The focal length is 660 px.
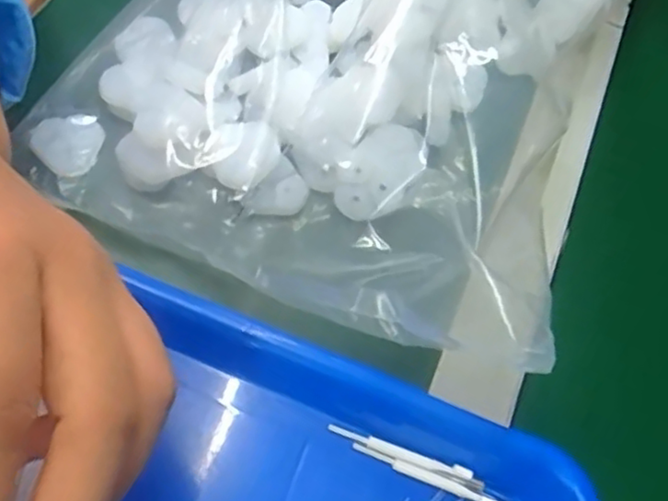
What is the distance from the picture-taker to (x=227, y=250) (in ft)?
1.00

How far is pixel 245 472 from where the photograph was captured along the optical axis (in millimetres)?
288

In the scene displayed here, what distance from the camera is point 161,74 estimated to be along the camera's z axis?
1.119ft

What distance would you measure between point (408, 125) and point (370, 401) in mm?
157

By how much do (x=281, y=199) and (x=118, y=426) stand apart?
0.20 meters

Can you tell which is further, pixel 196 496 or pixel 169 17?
pixel 169 17

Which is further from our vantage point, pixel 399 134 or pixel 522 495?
pixel 399 134

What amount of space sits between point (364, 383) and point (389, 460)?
3.7 cm

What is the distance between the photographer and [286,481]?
0.29 m

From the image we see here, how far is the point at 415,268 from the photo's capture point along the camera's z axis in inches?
11.00

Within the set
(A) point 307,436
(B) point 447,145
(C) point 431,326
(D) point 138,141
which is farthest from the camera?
(B) point 447,145

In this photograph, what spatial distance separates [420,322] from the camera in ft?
0.89

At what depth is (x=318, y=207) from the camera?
14.07 inches

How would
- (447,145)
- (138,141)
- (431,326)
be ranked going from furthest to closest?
(447,145) > (138,141) > (431,326)

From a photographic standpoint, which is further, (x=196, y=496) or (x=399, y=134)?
(x=399, y=134)

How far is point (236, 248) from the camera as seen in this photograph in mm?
304

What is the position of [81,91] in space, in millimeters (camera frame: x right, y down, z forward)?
(-145, -91, 359)

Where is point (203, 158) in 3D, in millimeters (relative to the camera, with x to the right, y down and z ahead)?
(-65, -45, 315)

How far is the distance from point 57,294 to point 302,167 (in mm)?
203

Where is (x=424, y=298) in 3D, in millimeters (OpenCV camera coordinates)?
(35, 19, 269)

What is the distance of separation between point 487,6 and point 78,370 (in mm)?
352

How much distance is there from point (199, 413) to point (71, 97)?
190mm

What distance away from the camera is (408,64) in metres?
0.37
